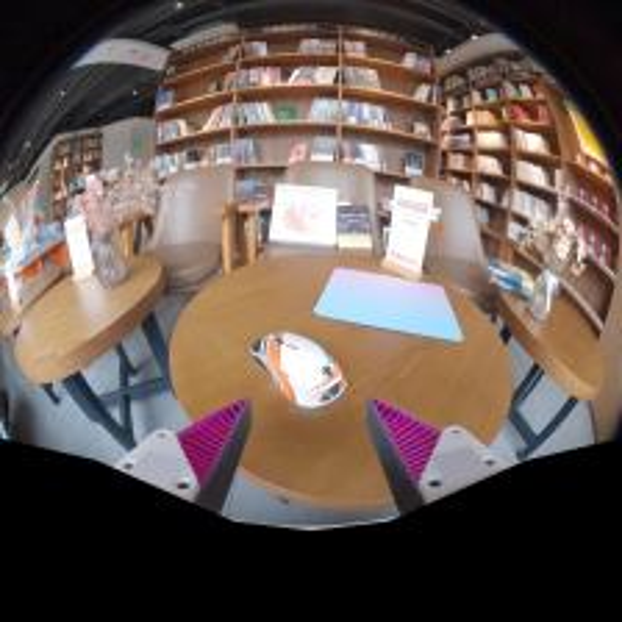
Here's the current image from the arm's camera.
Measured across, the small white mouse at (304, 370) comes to 6.7 cm.
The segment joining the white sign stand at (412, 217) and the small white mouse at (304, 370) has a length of 44.3 cm.
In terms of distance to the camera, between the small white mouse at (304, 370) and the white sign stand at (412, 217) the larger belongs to the white sign stand.
